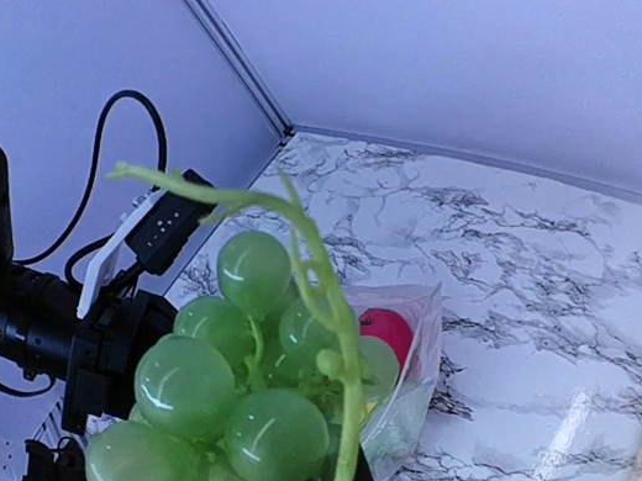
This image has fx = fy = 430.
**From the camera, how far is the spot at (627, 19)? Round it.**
~29cm.

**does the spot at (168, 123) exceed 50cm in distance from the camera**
Yes.

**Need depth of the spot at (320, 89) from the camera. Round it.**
~72cm.

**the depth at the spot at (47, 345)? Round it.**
~19cm.

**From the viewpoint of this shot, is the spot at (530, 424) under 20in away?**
Yes.

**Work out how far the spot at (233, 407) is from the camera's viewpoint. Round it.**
~7cm.

